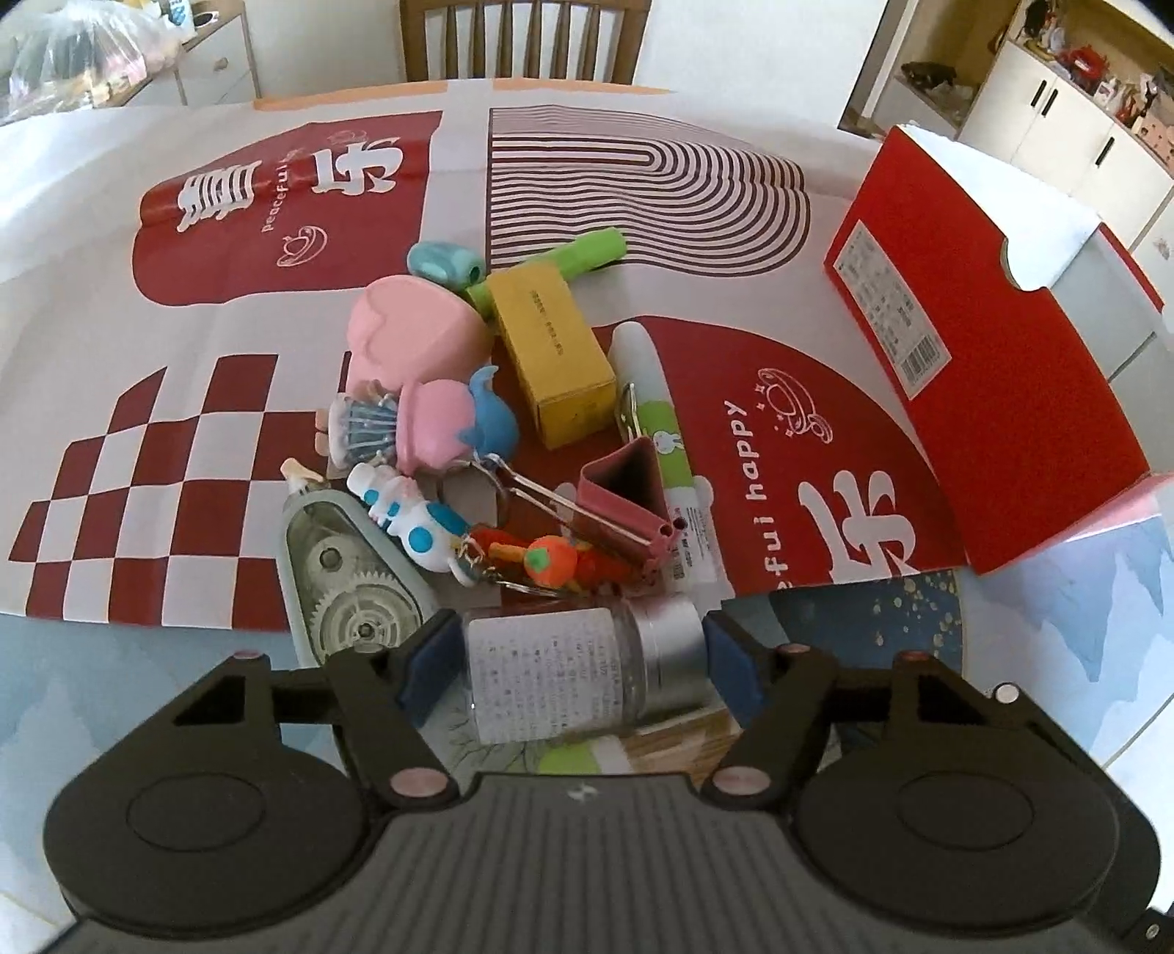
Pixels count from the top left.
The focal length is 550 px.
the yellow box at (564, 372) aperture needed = 3 centimeters
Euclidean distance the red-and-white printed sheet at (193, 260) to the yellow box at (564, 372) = 25 centimeters
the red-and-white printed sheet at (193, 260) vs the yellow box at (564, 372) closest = the yellow box
